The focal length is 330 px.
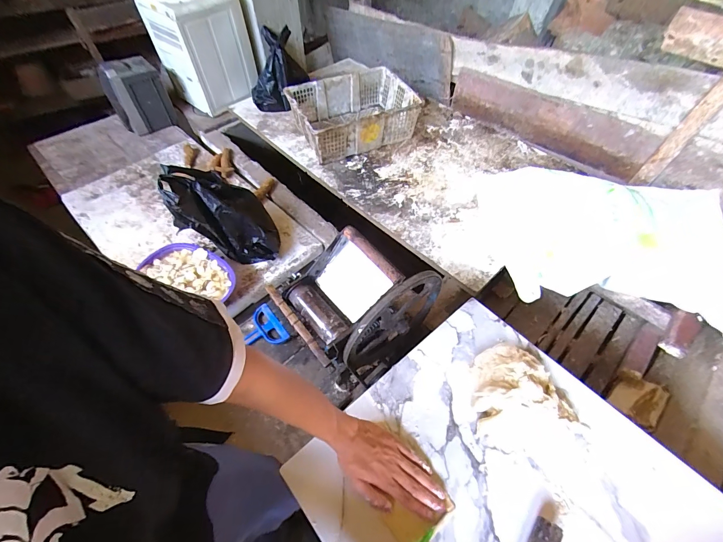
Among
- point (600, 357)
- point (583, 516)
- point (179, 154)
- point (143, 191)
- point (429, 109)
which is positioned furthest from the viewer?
point (429, 109)

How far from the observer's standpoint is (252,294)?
3.279 ft

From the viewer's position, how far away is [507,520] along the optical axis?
485mm

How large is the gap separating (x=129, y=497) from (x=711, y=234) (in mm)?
1435

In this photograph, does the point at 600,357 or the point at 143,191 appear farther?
the point at 143,191

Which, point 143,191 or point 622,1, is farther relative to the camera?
point 622,1

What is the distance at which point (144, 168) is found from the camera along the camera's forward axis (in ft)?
4.42

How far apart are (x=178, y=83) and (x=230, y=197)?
0.90 metres

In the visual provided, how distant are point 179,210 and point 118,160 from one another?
83.6 cm

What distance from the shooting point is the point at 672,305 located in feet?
2.87

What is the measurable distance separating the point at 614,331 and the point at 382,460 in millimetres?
980

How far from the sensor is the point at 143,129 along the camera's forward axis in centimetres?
142.0

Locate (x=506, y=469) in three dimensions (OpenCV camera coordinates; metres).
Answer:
(0.229, 0.313, 0.520)

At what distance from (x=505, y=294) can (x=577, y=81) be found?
847 millimetres

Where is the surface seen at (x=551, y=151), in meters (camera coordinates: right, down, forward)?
(0.795, -0.498, 1.379)

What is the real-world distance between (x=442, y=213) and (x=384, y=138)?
43.4 centimetres

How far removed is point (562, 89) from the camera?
1266 mm

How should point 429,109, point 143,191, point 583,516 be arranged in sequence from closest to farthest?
point 583,516 → point 143,191 → point 429,109

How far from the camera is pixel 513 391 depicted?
52.2 cm

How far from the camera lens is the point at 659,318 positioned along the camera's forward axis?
0.96 meters

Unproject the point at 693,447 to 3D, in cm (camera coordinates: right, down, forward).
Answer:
(74.1, 39.4, 73.7)

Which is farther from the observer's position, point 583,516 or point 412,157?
point 412,157

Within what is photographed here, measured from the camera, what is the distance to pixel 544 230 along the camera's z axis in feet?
3.31
